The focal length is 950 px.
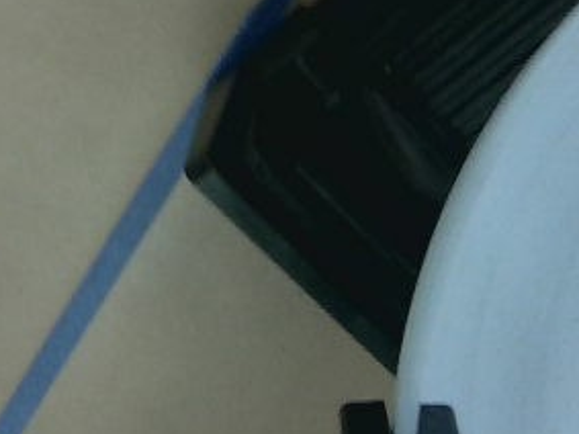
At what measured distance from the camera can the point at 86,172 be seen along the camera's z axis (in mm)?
304

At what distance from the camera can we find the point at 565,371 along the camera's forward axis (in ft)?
0.611

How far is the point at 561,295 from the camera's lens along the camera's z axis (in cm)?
18.3

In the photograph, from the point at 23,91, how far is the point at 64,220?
45 mm

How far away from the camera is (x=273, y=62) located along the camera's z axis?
0.271 m

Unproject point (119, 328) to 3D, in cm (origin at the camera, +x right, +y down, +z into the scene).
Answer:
(-5.8, 3.8, 33.1)

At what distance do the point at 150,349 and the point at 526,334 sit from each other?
18.1 centimetres

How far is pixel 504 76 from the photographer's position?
277mm

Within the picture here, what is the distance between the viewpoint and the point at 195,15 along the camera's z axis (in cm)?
28.3

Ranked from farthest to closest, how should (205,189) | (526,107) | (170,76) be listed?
1. (170,76)
2. (205,189)
3. (526,107)

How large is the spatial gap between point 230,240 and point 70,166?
5.7cm

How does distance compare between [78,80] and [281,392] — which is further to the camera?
[281,392]

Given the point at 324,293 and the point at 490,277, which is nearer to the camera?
the point at 490,277

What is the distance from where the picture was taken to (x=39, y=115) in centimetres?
29.6

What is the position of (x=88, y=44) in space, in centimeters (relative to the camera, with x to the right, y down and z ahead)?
(-6.1, -5.2, 28.6)

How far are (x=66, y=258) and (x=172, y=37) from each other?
3.29 inches

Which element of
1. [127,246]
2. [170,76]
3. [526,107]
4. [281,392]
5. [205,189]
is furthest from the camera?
[281,392]

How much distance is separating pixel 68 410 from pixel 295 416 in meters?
0.080

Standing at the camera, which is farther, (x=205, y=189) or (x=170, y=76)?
(x=170, y=76)

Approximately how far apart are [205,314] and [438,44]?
4.87 inches

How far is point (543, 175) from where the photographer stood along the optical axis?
0.174 m

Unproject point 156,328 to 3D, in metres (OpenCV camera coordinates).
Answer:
(-0.045, 0.038, 0.331)

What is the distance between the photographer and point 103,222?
31.2 cm
